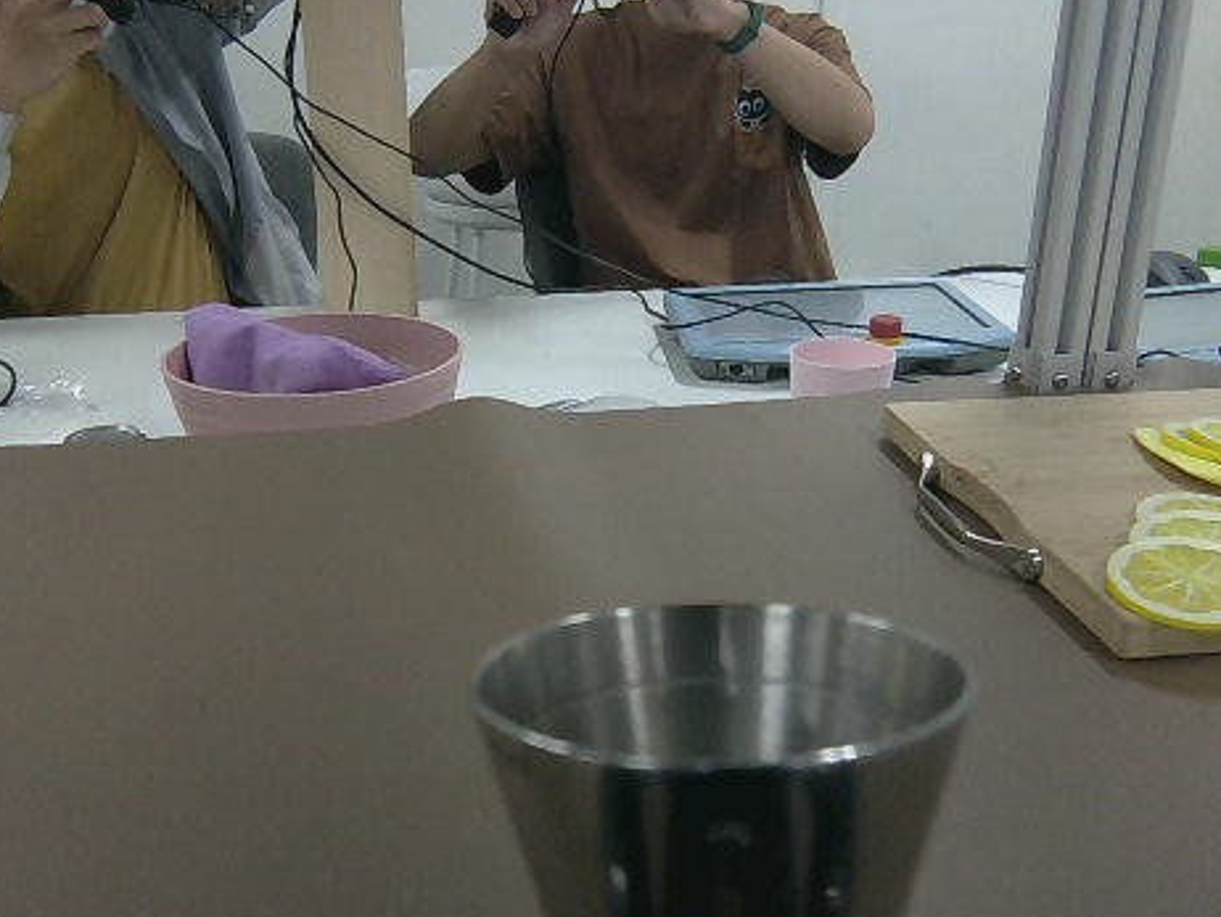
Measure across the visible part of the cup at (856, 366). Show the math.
Physical size ≈ 7.0 cm
Edges: (791, 366), (894, 366)
Apparent size = 894 - 791 = 103 px
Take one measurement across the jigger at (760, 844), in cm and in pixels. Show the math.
Physical size ≈ 4.3 cm
Edges: (521, 844), (921, 844)
Apparent size = 921 - 521 = 400 px
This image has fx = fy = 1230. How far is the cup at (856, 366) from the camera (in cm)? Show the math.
Distance = focal length × physical size / apparent size = 1230 × 7.0 / 103 = 83.6 cm
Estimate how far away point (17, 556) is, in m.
0.51
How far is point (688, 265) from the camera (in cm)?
162.5
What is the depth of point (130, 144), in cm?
146.2
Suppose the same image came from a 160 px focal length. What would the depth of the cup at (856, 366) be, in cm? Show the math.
Distance = focal length × physical size / apparent size = 160 × 7.0 / 103 = 10.9 cm
